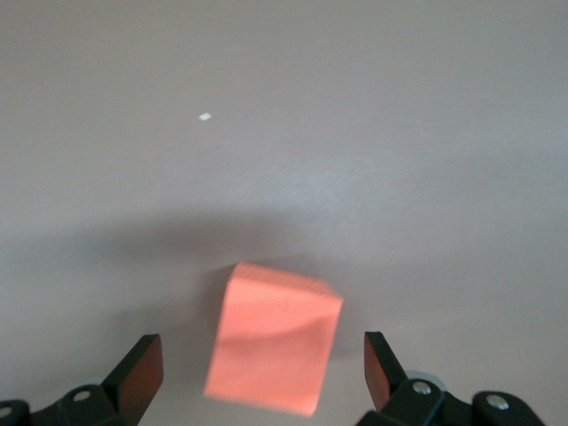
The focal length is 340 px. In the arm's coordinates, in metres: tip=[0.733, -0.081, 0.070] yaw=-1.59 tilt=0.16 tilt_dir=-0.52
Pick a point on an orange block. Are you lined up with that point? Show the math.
Orange block: pixel (279, 315)
Where the gripper would land: (262, 326)
Error right in the image ≈ 0.009 m
Error up in the image ≈ 0.005 m
Image right, in the arm's axes = (cos(yaw), sin(yaw)) = (cos(-1.59), sin(-1.59)) = (-0.019, -1.000)
Image up, in the arm's axes = (-sin(yaw), cos(yaw)) = (1.000, -0.019)
Move = error right · image right + error up · image up = 0.009 · (-0.019, -1.000) + 0.005 · (1.000, -0.019) = (0.005, -0.009) m
New position = tip + move = (0.733, -0.081) + (0.005, -0.009) = (0.738, -0.090) m
Distance to move = √(0.005² + (-0.009)²) = 0.010 m
Lined up (within 0.02 m)? 0.010 < 0.02, so yes
